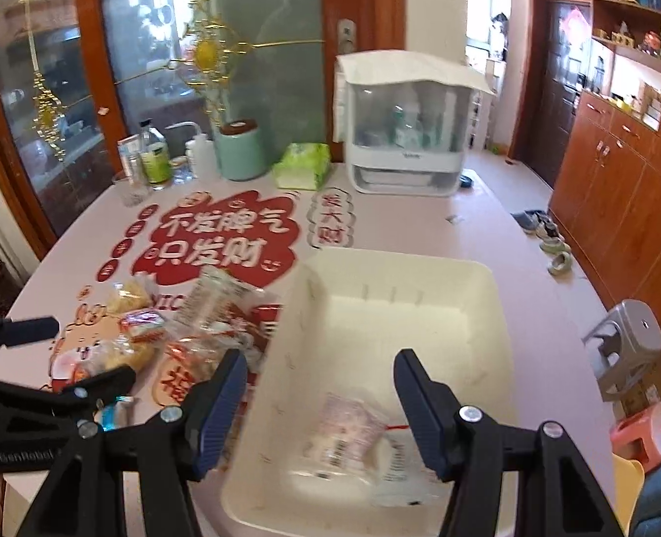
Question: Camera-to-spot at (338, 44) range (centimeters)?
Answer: About 56.8 centimetres from the camera.

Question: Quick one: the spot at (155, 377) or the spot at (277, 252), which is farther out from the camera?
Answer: The spot at (277, 252), by depth.

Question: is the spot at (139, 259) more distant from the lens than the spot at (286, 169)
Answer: no

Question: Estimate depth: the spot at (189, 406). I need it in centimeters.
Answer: Looks like 7.7 centimetres.

